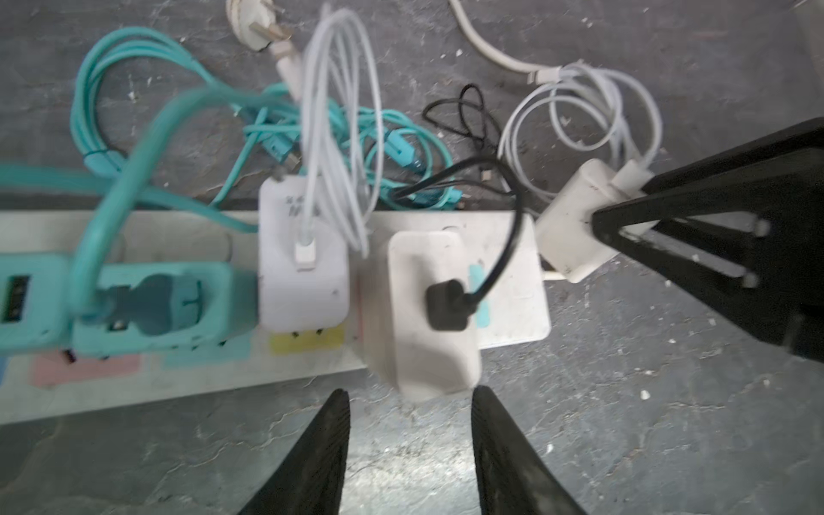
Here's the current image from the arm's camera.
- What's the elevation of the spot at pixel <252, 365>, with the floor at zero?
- 0.021 m
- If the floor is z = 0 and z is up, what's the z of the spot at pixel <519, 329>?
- 0.031 m
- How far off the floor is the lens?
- 0.185 m
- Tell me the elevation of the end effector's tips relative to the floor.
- 0.086 m
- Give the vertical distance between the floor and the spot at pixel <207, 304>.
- 0.076 m
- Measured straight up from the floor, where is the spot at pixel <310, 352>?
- 0.022 m
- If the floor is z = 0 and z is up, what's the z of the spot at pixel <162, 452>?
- 0.000 m
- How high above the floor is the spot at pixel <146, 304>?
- 0.098 m
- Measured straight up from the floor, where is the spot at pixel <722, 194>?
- 0.121 m
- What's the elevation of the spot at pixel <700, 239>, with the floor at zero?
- 0.086 m
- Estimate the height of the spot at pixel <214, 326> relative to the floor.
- 0.076 m
